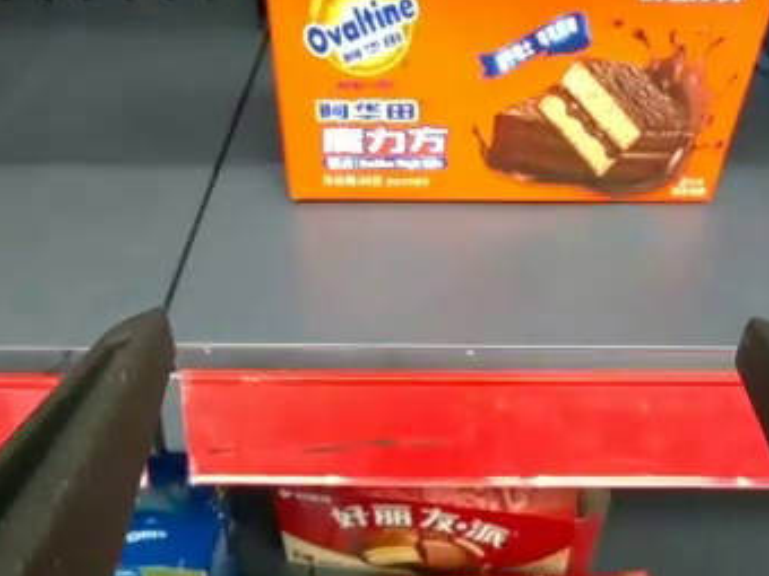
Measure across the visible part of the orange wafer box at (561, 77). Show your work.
Real size ≈ 17.6 cm
Edge pixels: (272, 77), (752, 77)
Apparent size = 752 - 272 = 480 px
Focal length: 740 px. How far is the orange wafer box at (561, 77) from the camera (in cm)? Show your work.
Depth = focal length * real size / apparent size = 740 * 17.6 / 480 = 27.1 cm
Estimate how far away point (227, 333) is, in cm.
24.7
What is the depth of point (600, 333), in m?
0.245
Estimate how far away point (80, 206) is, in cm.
30.6
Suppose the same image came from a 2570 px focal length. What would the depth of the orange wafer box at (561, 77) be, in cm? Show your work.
Depth = focal length * real size / apparent size = 2570 * 17.6 / 480 = 94.2 cm
